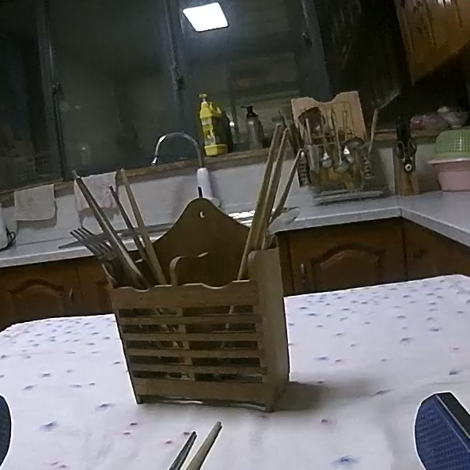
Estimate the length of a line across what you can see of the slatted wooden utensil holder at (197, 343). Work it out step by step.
Real size ~ 15.3 cm
Edges: (126, 364), (285, 323)
Apparent size = sqrt((285 - 126)**2 + (364 - 323)**2) = 164 px
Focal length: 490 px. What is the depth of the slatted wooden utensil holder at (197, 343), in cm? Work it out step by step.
Depth = focal length * real size / apparent size = 490 * 15.3 / 164 = 45.7 cm
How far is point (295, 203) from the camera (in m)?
1.895
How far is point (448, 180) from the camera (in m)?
1.639
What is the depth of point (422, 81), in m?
1.807
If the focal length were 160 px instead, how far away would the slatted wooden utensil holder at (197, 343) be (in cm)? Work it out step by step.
Depth = focal length * real size / apparent size = 160 * 15.3 / 164 = 14.9 cm
